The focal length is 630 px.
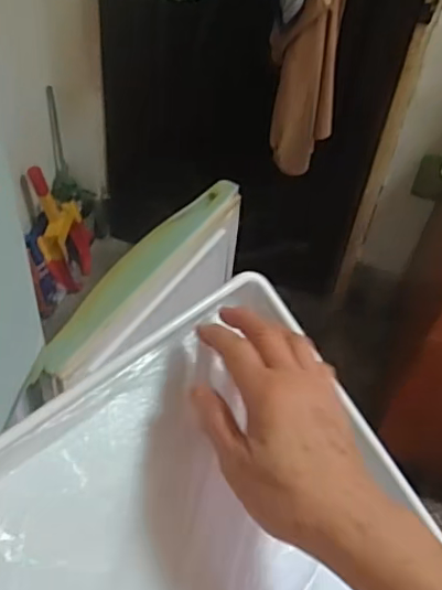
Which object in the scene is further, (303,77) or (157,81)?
(157,81)

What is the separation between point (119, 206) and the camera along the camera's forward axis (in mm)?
2045

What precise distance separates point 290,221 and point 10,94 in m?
0.844

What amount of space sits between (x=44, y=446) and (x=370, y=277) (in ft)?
5.247

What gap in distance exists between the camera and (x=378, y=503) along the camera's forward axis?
1.089 feet

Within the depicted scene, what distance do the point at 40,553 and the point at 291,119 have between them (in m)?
1.385

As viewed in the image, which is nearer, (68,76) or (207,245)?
(207,245)

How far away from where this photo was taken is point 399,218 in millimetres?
1777

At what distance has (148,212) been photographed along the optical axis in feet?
6.674

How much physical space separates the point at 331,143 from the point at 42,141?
32.46 inches

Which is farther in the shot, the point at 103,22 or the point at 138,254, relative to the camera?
the point at 103,22

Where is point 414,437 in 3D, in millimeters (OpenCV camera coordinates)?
(440, 326, 1480)

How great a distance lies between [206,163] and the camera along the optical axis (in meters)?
1.864

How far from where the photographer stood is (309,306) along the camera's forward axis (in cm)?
182.3

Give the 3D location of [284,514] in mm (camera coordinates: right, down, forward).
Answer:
(33, 116, 335)

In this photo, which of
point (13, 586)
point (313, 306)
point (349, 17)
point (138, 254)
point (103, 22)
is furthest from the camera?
point (313, 306)

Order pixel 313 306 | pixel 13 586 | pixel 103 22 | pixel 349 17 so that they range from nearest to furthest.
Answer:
1. pixel 13 586
2. pixel 349 17
3. pixel 103 22
4. pixel 313 306

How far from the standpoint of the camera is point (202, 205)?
3.921ft

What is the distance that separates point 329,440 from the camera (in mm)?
354

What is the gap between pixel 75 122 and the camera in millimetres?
1857

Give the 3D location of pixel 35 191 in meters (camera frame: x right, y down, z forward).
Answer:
(-0.536, -0.300, 1.801)

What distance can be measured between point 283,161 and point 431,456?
81.8 centimetres

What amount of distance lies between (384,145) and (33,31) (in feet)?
3.144
